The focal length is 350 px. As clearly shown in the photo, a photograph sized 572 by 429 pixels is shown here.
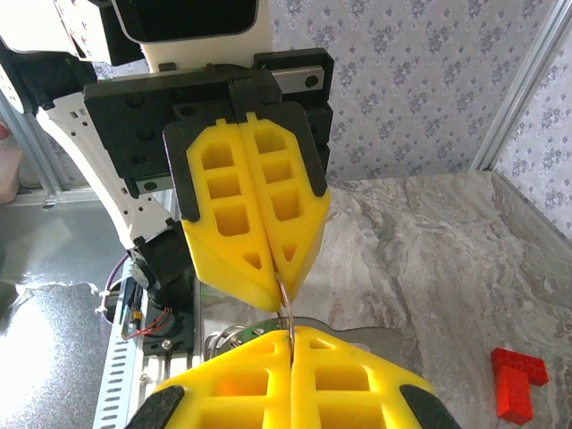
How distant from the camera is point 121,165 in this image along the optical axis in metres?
0.147

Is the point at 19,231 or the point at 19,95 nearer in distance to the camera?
the point at 19,95

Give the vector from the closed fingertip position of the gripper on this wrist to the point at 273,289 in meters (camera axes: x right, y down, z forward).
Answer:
(-0.005, -0.013, 0.014)

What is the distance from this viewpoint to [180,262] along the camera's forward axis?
0.467m

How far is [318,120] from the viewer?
0.554 ft

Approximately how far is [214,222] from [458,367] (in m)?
0.519

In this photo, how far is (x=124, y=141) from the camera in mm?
139

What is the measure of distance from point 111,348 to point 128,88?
478 mm

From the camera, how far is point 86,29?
0.218 m

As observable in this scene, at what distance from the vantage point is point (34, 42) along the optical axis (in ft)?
1.029

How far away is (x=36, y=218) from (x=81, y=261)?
0.166 metres

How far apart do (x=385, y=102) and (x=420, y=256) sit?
0.338 metres

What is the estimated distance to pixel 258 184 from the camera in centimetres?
11.8

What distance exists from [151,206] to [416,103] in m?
0.607

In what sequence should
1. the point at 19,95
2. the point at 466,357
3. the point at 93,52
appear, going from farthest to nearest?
the point at 466,357 → the point at 19,95 → the point at 93,52

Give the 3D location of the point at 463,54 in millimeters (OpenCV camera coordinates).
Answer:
(362, -330, 710)

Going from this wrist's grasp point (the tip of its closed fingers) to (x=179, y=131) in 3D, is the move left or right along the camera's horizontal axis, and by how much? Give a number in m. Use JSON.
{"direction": "left", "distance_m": 0.039}

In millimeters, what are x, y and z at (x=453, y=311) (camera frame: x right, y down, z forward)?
(272, 158, 567)

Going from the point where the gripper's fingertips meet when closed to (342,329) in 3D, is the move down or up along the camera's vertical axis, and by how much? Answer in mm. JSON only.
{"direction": "down", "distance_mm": 140}

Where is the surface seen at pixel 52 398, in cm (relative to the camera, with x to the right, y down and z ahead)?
(-30.2, 23.5, 44.4)

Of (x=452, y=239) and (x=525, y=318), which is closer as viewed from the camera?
(x=525, y=318)

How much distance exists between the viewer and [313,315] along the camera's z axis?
0.549m

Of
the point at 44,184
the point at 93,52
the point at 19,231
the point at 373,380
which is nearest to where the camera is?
the point at 373,380

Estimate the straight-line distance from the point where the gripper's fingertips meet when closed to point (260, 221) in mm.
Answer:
41

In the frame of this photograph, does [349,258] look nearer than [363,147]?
Yes

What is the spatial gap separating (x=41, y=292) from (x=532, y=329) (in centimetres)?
78.5

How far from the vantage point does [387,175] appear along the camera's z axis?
2.963 ft
